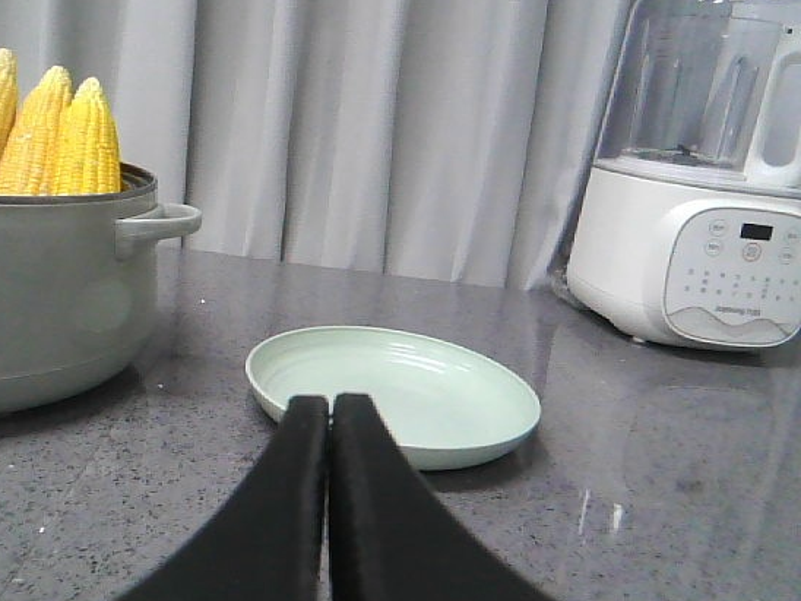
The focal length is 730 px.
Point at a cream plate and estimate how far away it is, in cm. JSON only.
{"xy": [458, 410], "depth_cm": 50.1}
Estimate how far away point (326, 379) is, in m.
0.523
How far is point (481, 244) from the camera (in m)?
0.896
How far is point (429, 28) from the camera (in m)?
0.848
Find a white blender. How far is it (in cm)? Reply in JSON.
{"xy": [686, 253], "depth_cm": 68.1}
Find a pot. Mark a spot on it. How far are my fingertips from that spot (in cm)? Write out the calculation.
Where the fingertips would meet: pixel (334, 449), depth ≈ 12.0 cm
Pot: pixel (9, 303), depth ≈ 38.7 cm
Ahead = object depth - fingertip depth = 38.7 - 12.0 = 26.7 cm
Right of the fingertips ≈ -17.1 cm
Down from the fingertips ≈ -1.1 cm
Total distance = √(ahead² + right² + down²) = √(26.7² + (-17.1)² + (-1.1)²) = 31.7 cm
